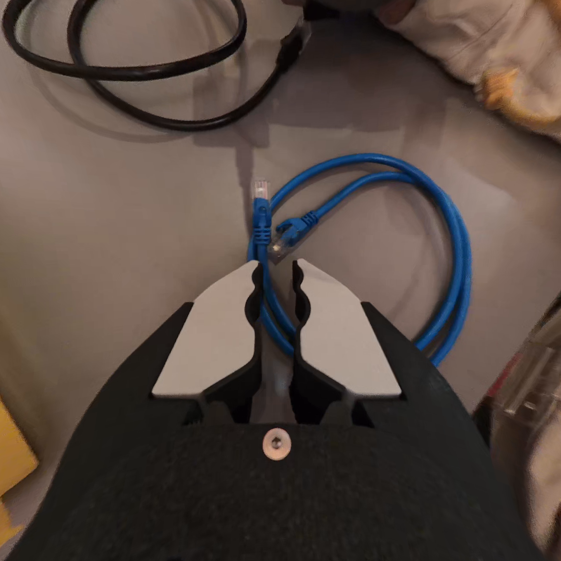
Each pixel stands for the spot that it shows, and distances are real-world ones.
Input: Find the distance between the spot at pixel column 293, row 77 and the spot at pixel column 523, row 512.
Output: roughly 38.5 centimeters
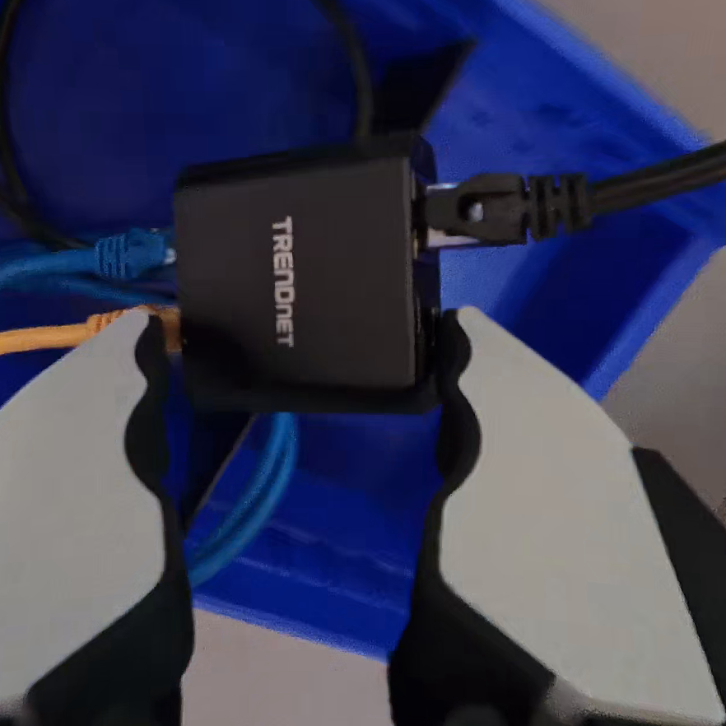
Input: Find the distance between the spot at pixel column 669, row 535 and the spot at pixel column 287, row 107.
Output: roughly 23.3 centimeters
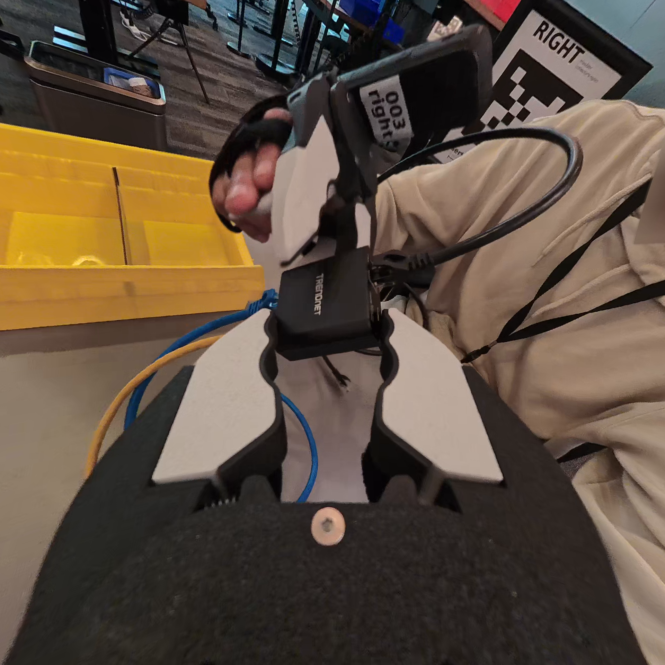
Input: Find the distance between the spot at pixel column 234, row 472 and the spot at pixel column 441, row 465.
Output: roughly 4.7 centimeters
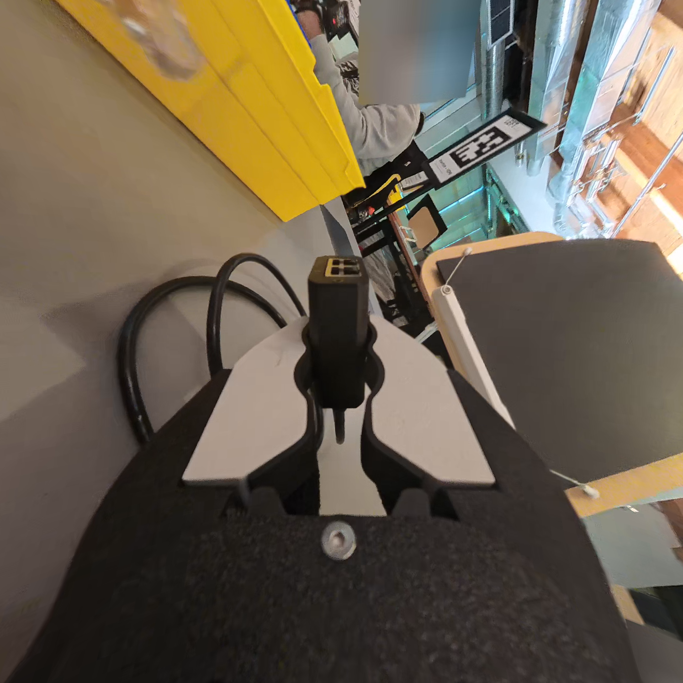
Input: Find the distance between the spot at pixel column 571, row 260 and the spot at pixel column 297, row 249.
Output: roughly 38.4 centimeters
